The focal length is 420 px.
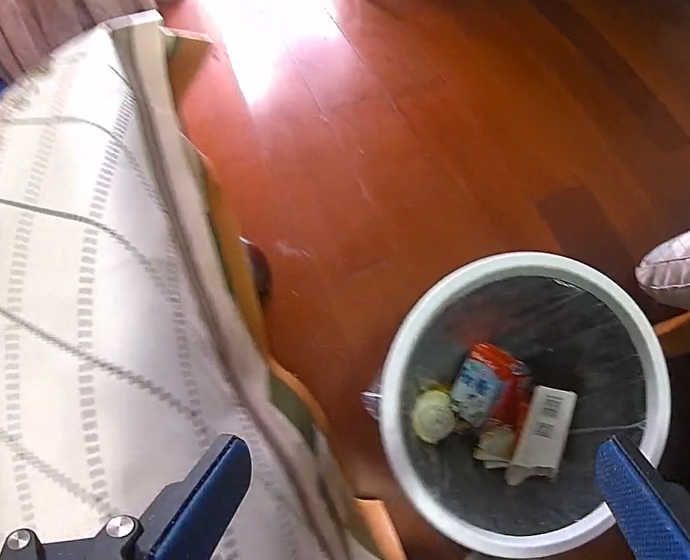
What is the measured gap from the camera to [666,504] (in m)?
0.06

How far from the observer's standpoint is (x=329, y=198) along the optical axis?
0.67 m

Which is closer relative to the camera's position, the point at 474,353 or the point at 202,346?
the point at 202,346

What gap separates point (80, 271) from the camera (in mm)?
172

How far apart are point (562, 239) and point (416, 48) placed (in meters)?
0.49

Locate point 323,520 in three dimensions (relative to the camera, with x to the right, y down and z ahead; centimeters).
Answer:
(-2.0, 15.9, 24.8)

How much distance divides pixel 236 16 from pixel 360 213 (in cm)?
66.5

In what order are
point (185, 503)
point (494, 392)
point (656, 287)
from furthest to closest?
point (494, 392)
point (656, 287)
point (185, 503)

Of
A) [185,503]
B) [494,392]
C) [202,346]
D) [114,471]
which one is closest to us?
[185,503]

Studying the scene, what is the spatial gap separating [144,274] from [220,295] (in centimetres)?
8.4

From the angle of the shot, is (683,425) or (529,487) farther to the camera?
(683,425)

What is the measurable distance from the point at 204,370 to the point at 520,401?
0.39m

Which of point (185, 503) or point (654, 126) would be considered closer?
point (185, 503)

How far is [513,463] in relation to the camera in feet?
1.23

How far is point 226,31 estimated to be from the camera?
0.85 meters

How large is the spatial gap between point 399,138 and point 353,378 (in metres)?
0.41

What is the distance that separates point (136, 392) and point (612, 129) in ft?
2.84

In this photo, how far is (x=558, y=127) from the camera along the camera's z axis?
0.68 metres

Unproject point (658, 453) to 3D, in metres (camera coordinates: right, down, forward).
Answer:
(0.254, 0.142, 0.253)

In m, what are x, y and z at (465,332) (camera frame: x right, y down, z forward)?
(0.123, 0.054, 0.417)

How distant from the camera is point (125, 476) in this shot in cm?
14.1

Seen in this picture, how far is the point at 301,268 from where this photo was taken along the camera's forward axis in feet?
2.08

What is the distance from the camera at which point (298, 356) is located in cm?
59.1
